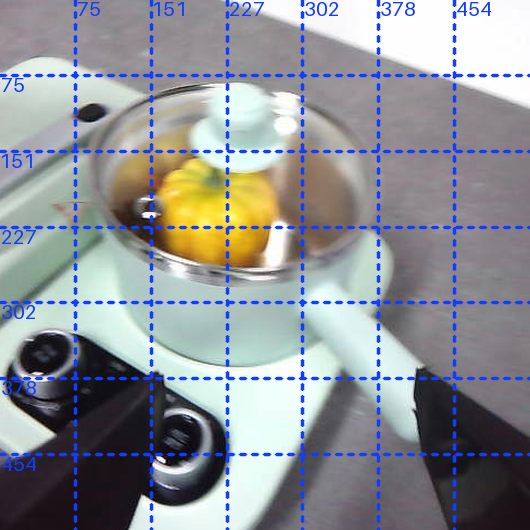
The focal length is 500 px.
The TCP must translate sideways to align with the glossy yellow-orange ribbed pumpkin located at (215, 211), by 0.046 meters left.
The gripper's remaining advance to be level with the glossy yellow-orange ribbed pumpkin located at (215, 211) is 0.200 meters.
